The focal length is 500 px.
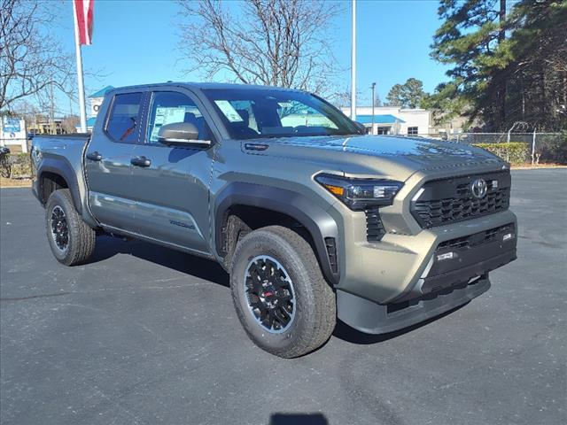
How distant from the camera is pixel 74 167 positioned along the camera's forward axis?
17.6 ft

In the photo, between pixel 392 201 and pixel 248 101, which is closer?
pixel 392 201

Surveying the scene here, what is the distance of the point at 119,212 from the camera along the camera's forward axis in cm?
482

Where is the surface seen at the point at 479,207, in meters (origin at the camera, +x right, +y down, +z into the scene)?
(1.32, -0.03, 3.35)

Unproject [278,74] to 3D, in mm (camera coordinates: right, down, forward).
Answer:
(-144, -4083, 14703)

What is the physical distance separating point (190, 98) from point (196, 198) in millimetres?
912

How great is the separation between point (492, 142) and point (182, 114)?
1010 inches

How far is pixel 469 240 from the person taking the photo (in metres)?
3.13

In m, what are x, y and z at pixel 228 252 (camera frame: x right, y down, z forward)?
(-0.43, 0.31, 3.87)

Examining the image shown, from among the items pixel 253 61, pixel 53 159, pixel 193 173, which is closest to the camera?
pixel 193 173

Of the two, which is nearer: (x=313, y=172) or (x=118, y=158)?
(x=313, y=172)

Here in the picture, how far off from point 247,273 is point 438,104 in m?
28.8

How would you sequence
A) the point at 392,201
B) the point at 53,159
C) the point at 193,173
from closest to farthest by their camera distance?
the point at 392,201, the point at 193,173, the point at 53,159

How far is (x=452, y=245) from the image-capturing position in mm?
3006

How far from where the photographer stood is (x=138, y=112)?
4.77 meters

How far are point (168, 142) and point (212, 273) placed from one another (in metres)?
2.01

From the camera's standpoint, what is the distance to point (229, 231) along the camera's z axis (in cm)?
382

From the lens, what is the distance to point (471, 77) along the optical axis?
29.0 metres

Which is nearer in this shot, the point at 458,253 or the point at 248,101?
the point at 458,253

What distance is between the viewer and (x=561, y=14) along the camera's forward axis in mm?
23516

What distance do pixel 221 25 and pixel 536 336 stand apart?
13.3 m

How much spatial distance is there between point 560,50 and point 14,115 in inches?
1022

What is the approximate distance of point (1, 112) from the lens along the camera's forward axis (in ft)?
60.2
